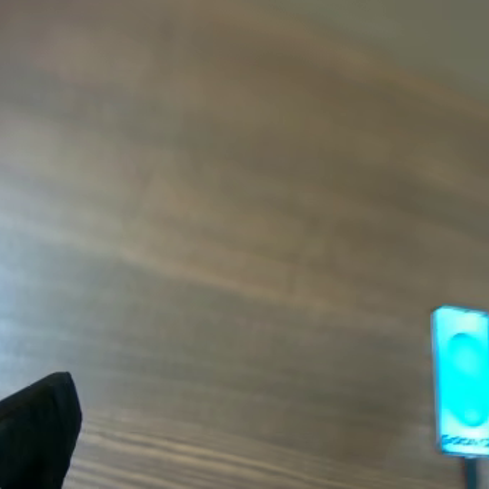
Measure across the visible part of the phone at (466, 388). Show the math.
Real size ≈ 14.6 cm
Opposite edges: (459, 308), (472, 456)
Apparent size = √((472 - 459)² + (456 - 308)²) = 149 px
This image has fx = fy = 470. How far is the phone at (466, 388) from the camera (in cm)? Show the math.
Distance = focal length · real size / apparent size = 470 · 14.6 / 149 = 46.1 cm
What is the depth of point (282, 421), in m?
0.404
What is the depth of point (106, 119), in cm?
46.2
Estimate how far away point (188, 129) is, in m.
0.488
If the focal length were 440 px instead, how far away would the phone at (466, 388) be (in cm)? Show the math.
Distance = focal length · real size / apparent size = 440 · 14.6 / 149 = 43.1 cm
